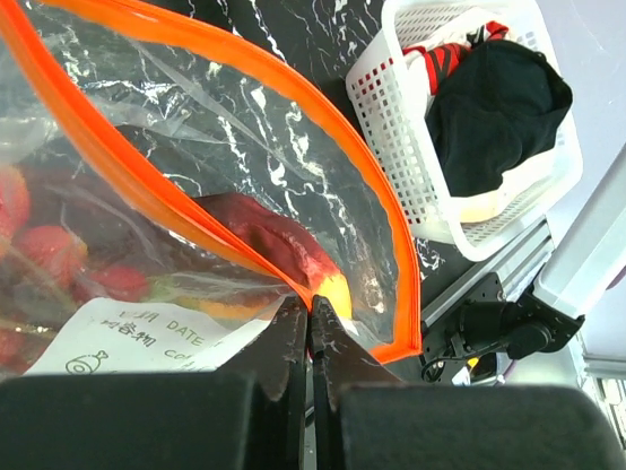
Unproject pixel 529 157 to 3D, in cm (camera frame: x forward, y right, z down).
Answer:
(54.7, 27.0, -9.7)

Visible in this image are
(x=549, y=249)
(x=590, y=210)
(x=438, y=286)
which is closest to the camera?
(x=590, y=210)

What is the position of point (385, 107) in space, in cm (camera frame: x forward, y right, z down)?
(44.2, 7.3, -12.7)

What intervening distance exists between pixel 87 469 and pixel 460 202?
473mm

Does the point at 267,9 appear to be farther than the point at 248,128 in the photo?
Yes

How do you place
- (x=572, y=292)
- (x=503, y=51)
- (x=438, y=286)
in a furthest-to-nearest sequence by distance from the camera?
(x=438, y=286) > (x=503, y=51) > (x=572, y=292)

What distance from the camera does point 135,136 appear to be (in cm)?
35.4

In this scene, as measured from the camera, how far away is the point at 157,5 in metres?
0.371

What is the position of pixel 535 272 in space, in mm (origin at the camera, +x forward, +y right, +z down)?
(713, 364, 62)

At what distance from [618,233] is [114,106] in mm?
426

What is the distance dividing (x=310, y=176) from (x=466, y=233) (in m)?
0.182

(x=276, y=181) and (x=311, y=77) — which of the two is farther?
(x=311, y=77)

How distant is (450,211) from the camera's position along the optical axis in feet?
1.347

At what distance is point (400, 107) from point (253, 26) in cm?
16.2

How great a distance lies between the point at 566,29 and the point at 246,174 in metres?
0.537

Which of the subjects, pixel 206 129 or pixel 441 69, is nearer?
pixel 206 129

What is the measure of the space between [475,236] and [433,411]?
46.1cm

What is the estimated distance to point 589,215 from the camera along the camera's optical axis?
37.9cm

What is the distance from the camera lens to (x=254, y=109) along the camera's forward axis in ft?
1.367

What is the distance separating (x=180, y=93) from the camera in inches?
14.88

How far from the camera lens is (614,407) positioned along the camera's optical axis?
832mm

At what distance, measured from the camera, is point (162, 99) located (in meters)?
0.369

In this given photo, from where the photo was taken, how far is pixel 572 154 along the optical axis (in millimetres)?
610
